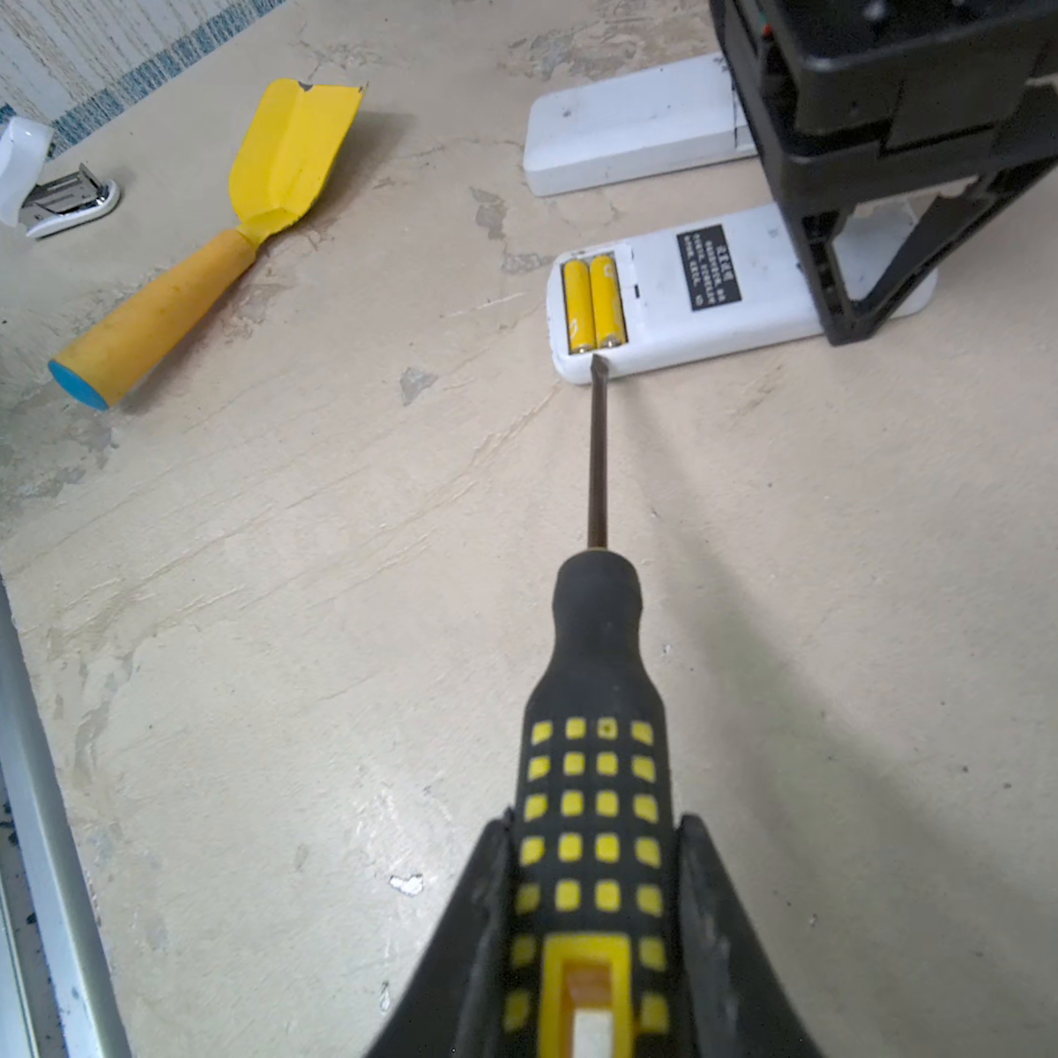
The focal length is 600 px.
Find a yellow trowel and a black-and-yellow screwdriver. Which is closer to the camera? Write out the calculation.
Yellow trowel: at (301, 122), depth: about 32.4 cm
Black-and-yellow screwdriver: at (594, 916), depth: about 6.9 cm
Compare the depths: 6.9 < 32.4
Closer: black-and-yellow screwdriver
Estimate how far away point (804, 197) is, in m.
0.138
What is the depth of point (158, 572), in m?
0.231
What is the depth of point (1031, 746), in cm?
14.8
